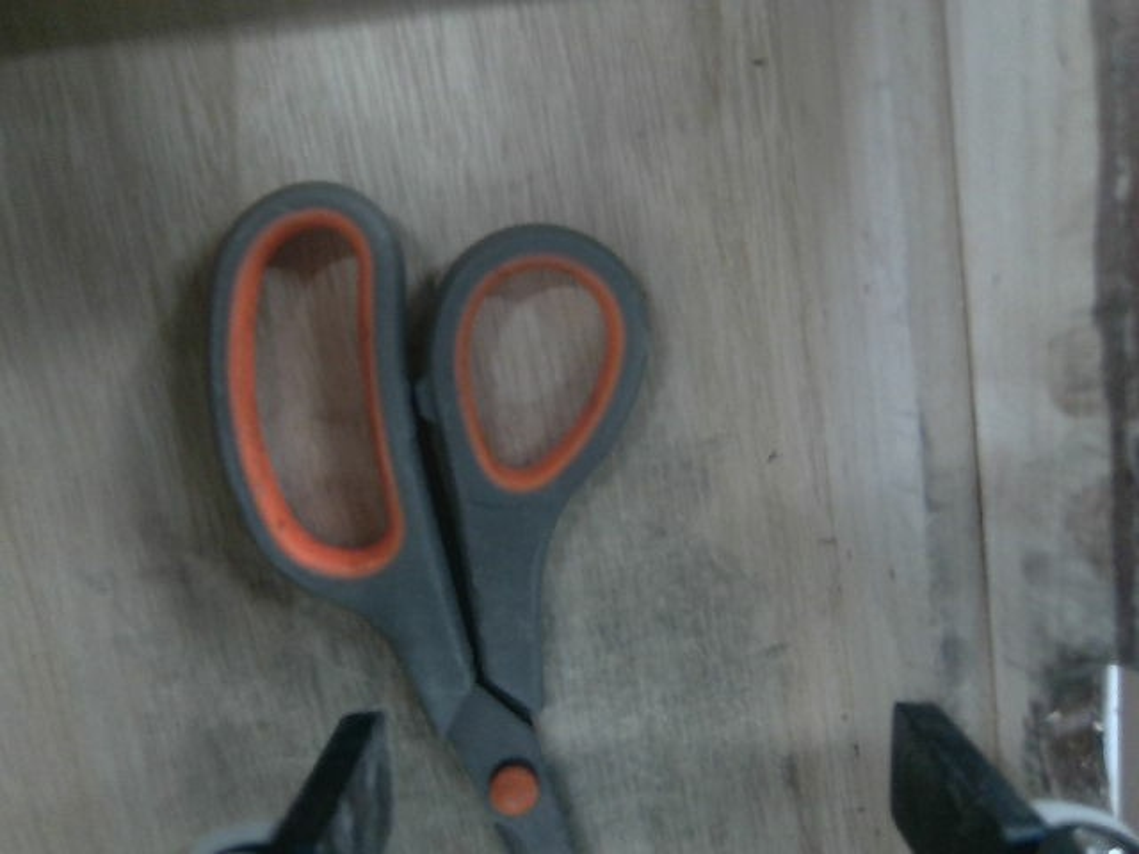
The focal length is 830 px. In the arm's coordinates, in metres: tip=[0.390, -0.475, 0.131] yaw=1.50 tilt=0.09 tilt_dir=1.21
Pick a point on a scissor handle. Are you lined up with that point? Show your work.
Scissor handle: at (394, 579)
Spot straight below the gripper: (625, 697)
Offset right in the image ≈ -0.044 m
Offset up in the image ≈ 0.032 m
Image right, in the arm's axes = (cos(yaw), sin(yaw)) = (cos(1.50), sin(1.50)) = (0.071, 0.997)
Image up, in the arm's axes = (-sin(yaw), cos(yaw)) = (-0.997, 0.071)
Move = offset right · image right + offset up · image up = -0.044 · (0.071, 0.997) + 0.032 · (-0.997, 0.071) = (-0.035, -0.042) m
Target = tip + move = (0.390, -0.475) + (-0.035, -0.042) = (0.355, -0.517) m
Length of the move = √((-0.035)² + (-0.042)²) = 0.055 m
Lined up (within 0.02 m)? 0.055 ≥ 0.02, so no
